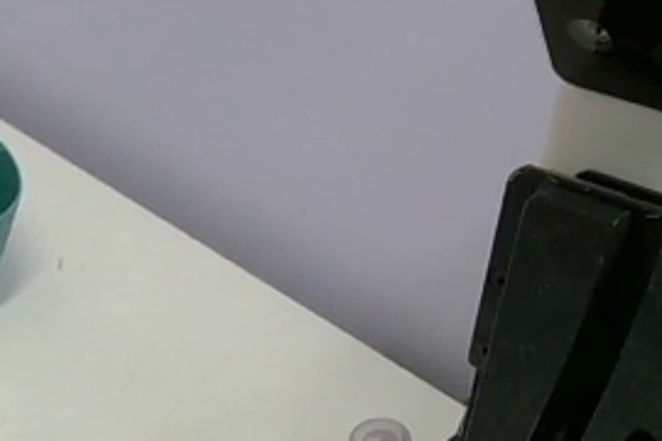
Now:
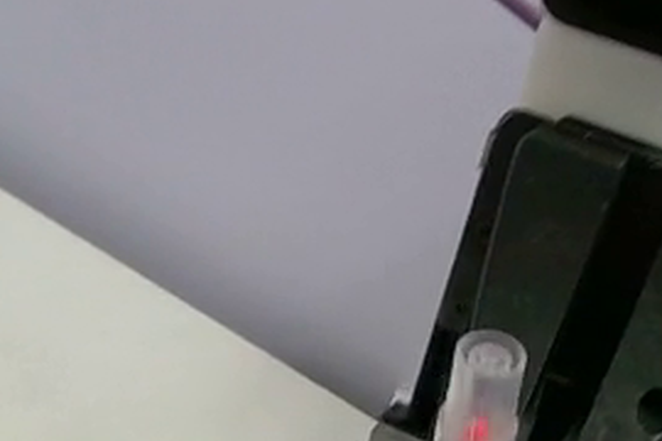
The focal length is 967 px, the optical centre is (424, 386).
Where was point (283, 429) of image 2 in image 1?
[370, 414]
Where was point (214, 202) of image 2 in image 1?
[302, 189]
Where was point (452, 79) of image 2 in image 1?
[538, 61]
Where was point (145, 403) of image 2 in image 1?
[236, 388]
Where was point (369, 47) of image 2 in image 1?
[454, 31]
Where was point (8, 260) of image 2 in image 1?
[105, 250]
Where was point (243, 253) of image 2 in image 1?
[331, 239]
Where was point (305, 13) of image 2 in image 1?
out of view
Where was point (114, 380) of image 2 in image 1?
[205, 366]
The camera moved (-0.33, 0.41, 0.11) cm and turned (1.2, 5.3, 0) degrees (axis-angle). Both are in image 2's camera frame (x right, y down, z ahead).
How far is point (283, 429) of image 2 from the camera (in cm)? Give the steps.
In image 1: (370, 414)
Lens distortion: small
With the camera's turn undone = (370, 414) rotated by (-1.2, -5.3, 0) degrees = (279, 435)
Parallax in y = 435 - 429 = 6 px, too small to triangulate
Depth ~ 76.7 cm
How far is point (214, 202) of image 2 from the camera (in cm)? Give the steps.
In image 1: (302, 189)
Lens distortion: small
With the camera's turn undone = (302, 189) rotated by (-1.2, -5.3, 0) degrees = (210, 207)
Parallax in y = 207 - 202 = 5 px, too small to triangulate
Depth ~ 81.2 cm
